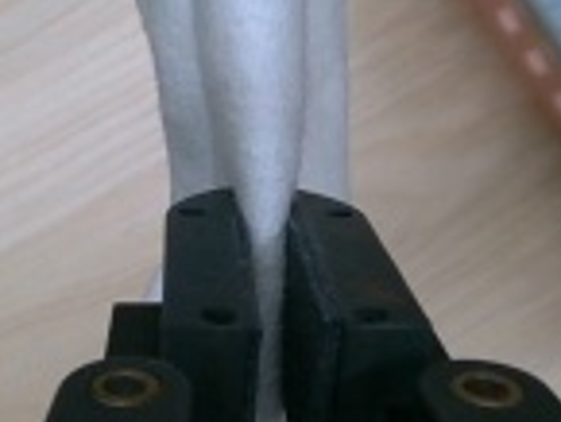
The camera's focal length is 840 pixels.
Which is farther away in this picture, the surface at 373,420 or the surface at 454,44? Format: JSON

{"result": "surface at 454,44"}

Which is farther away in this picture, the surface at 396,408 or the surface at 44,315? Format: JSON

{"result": "surface at 44,315"}

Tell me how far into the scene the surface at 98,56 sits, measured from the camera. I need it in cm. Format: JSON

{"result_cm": 28.8}

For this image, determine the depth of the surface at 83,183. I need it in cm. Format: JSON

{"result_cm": 28.3}

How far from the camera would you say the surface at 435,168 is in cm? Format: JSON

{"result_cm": 27.9}

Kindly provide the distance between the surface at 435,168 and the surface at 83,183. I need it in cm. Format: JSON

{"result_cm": 11.7}

